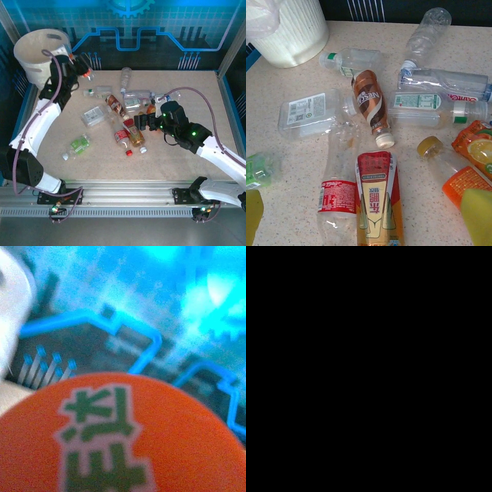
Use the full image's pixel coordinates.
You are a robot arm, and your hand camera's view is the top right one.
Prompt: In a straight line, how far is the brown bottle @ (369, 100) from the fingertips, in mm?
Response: 300

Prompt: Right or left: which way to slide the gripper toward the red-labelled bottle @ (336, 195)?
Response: left

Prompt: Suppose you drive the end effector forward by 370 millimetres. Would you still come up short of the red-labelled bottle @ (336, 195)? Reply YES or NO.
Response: NO

